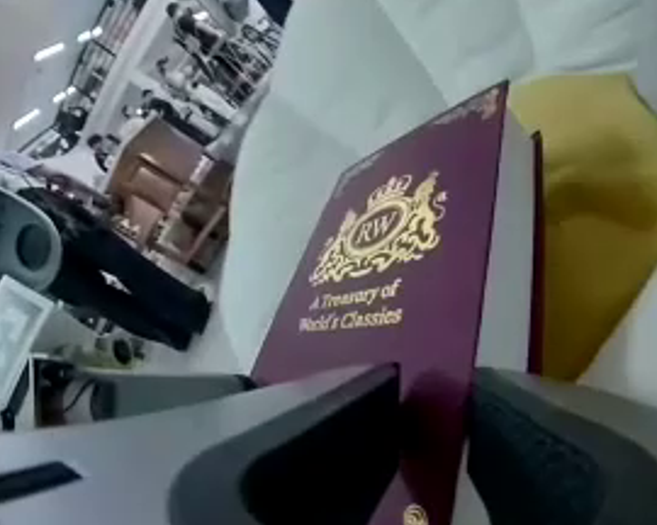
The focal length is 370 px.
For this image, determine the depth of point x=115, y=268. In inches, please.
Around 72.8 inches.
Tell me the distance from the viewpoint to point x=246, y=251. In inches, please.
Estimated at 22.0 inches.
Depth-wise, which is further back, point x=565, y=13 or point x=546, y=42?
Point x=546, y=42 sits farther back.
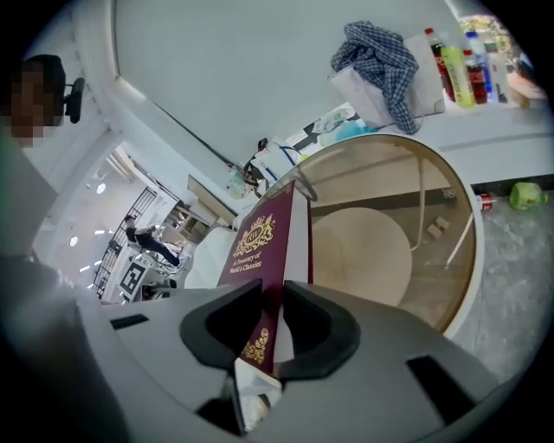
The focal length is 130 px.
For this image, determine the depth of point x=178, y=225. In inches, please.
Around 85.5 inches.
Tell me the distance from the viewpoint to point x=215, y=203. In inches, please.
Estimated at 68.7 inches.
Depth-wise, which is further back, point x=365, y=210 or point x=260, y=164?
Point x=260, y=164 sits farther back.
